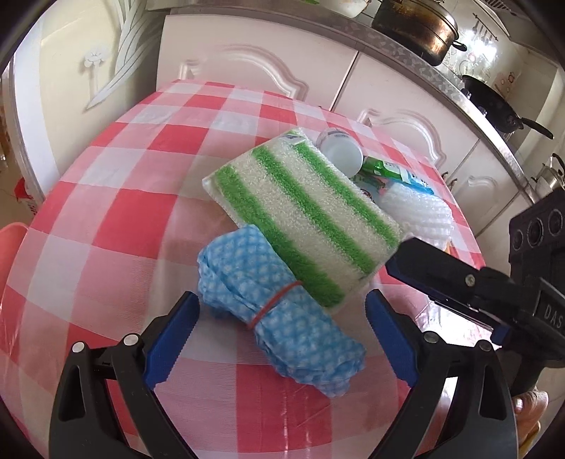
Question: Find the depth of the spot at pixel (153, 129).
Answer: 19.6 cm.

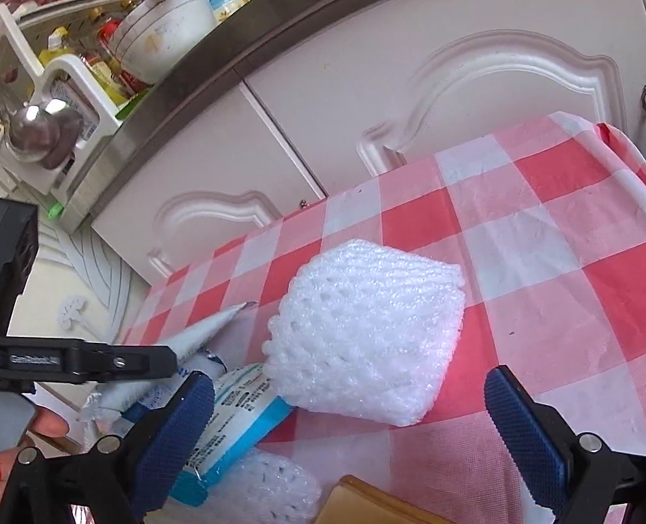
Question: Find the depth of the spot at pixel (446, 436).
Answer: 12.1 cm.

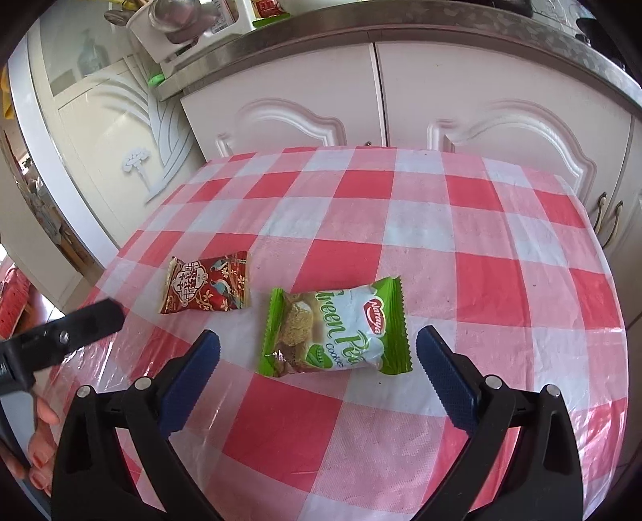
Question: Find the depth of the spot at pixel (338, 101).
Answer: 29.6 cm.

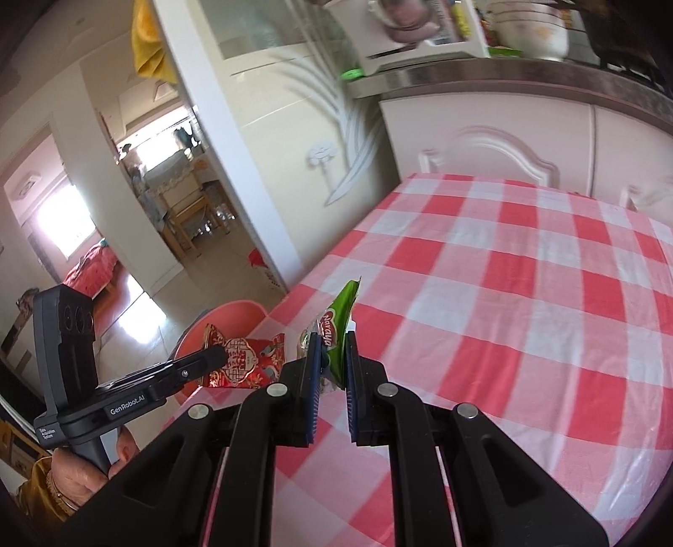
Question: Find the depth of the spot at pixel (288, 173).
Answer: 45.8 cm.

